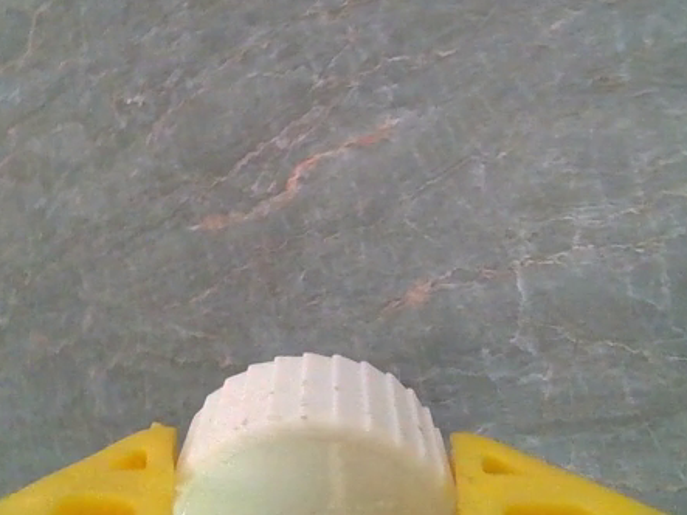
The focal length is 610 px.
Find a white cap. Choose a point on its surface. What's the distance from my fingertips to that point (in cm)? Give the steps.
Where the fingertips would meet: at (328, 468), depth ≈ 9.3 cm
White cap: at (314, 501), depth ≈ 7.8 cm
Forward = object depth - fingertip depth = 7.8 - 9.3 = -1.5 cm
Right of the fingertips ≈ -0.2 cm
Down from the fingertips ≈ -0.1 cm
Straight-line distance = sqrt(forward^2 + right^2 + down^2) = sqrt((-1.5)^2 + (-0.2)^2 + (-0.1)^2) = 1.5 cm
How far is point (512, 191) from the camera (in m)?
0.331
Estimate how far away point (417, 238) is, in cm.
36.0
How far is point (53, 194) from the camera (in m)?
0.542
